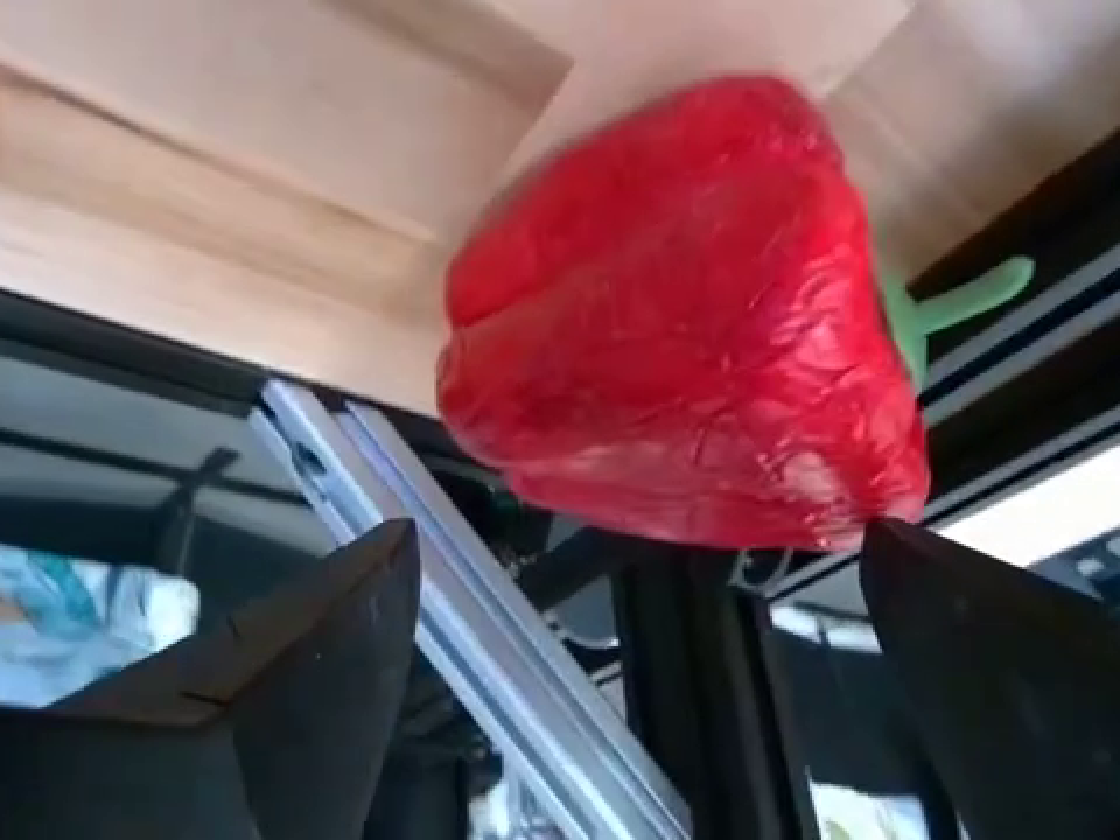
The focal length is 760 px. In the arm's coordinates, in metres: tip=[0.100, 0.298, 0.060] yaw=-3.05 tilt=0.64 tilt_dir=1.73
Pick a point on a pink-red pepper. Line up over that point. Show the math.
Pink-red pepper: at (677, 316)
Going straight down, the gripper lands at: (649, 482)
Gap right in the image ≈ 0.003 m
Gap up in the image ≈ 0.022 m
Image right, in the arm's axes = (cos(yaw), sin(yaw)) = (cos(-3.05), sin(-3.05)) = (-0.996, -0.091)
Image up, in the arm's axes = (-sin(yaw), cos(yaw)) = (0.091, -0.996)
Move = gap right * image right + gap up * image up = 0.003 * (-0.996, -0.091) + 0.022 * (0.091, -0.996) = (-0.001, -0.022) m
Target = tip + move = (0.100, 0.298) + (-0.001, -0.022) = (0.099, 0.276) m
Length of the move = sqrt((-0.001)^2 + (-0.022)^2) = 0.022 m
Lined up before moving (within 0.02 m)? 0.022 >= 0.02, so no
